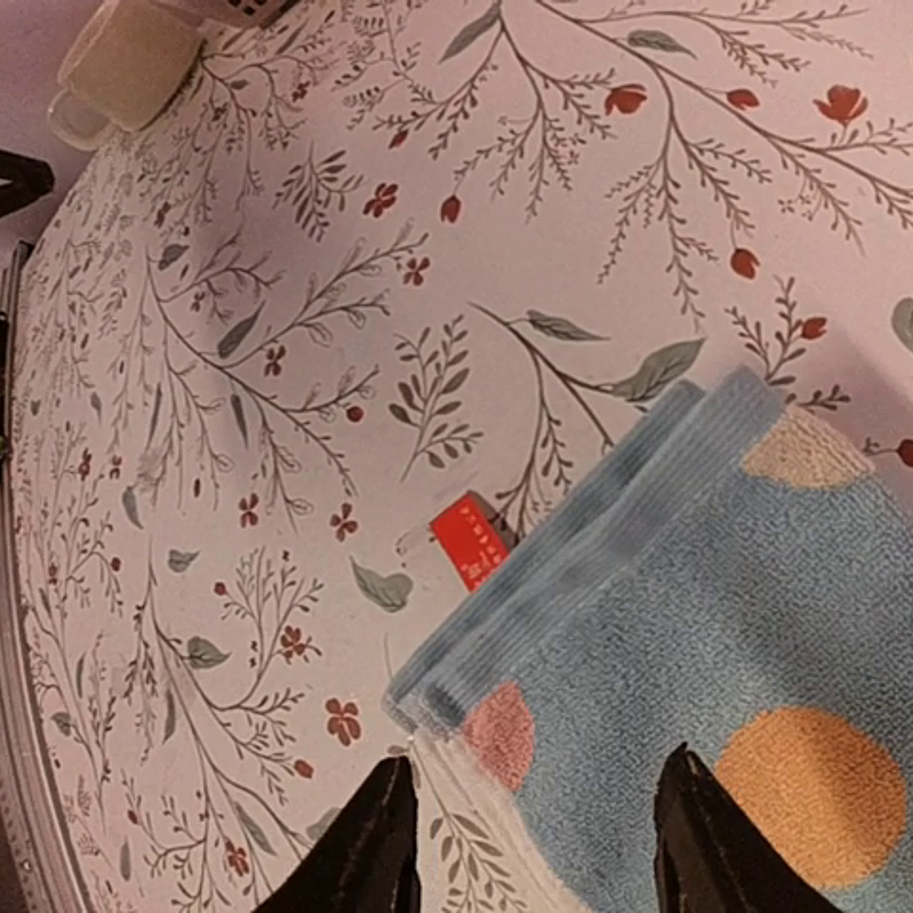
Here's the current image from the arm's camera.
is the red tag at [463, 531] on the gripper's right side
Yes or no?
no
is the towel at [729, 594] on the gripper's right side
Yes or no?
yes
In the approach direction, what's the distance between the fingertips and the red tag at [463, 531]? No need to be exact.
Approximately 10 centimeters.
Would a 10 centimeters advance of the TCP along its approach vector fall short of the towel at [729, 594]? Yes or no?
no
